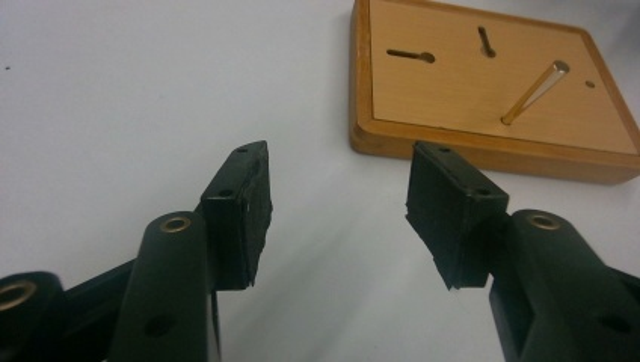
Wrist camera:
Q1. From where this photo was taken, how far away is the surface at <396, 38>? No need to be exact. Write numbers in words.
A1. Twenty-one centimetres.

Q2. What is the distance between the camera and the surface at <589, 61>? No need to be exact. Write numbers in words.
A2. Twenty-three centimetres.

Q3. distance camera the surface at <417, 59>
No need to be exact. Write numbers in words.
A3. Twenty centimetres.

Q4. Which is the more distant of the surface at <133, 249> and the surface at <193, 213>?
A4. The surface at <133, 249>.

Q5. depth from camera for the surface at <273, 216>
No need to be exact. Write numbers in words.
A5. Sixteen centimetres.

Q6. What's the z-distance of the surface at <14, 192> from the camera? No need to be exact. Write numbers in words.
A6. Fifteen centimetres.

